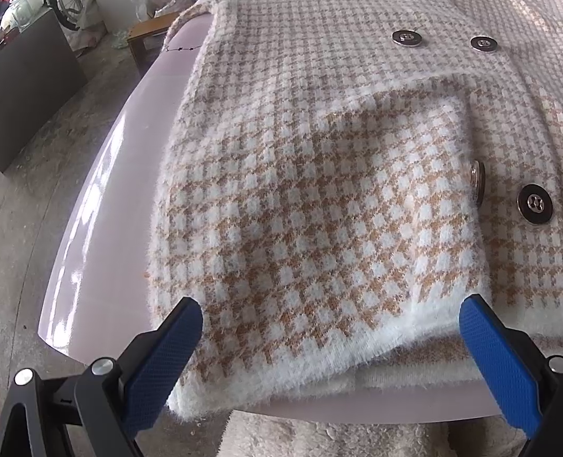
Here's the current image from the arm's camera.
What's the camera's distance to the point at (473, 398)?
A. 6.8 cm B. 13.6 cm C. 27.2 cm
B

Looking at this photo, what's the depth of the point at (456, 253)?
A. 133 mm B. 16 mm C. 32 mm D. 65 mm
A

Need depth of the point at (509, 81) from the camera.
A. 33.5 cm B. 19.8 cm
B

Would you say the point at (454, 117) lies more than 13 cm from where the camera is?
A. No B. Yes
B

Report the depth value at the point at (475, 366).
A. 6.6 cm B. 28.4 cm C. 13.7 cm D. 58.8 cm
C

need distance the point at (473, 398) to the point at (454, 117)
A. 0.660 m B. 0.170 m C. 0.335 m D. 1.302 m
B

